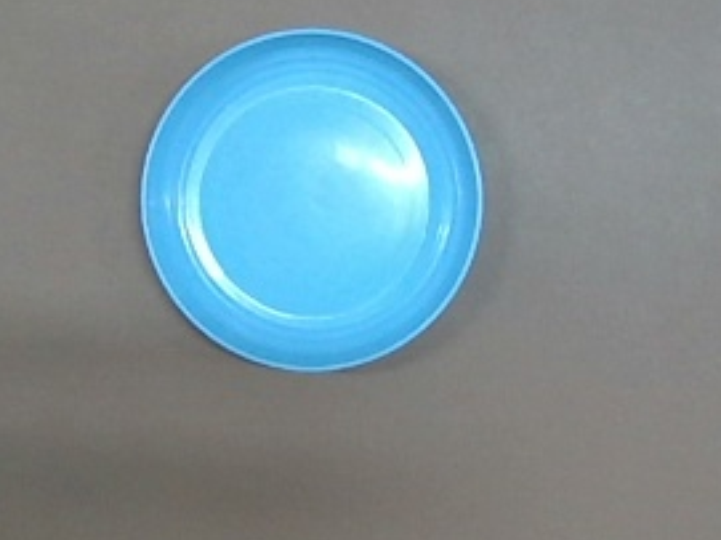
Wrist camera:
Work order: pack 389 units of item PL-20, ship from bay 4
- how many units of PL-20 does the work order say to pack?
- The work order says to pack 389 units of PL-20.
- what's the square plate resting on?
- It's round, on a plain grey-brown surface.
- The point at (102, 163) is how far from the camera? No need to be exact.
- 62 centimetres
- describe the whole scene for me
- A round, shiny blue plate sits on a plain grey-brown surface, left of center and toward the top of the view. Light reflects off its glossy inside, and the rest of the surface is empty.
- Range to the blue plate at (315, 203)? No need to be exact.
- 62 centimetres
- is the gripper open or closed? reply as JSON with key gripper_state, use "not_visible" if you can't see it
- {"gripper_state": "not_visible"}
